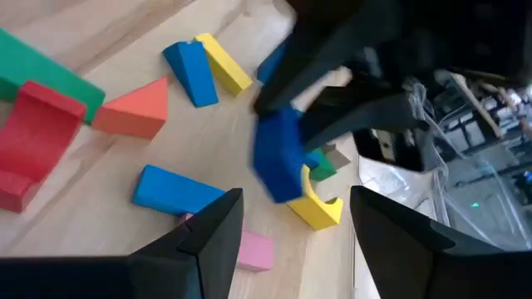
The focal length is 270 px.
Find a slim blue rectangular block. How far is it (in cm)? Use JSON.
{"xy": [185, 54], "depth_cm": 24.5}
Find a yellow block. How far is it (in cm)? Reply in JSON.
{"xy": [226, 69], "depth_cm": 28.1}
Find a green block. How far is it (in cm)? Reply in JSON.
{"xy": [27, 66], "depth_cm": 16.1}
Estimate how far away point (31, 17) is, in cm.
19.2
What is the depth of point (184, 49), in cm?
24.4
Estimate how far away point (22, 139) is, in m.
0.15
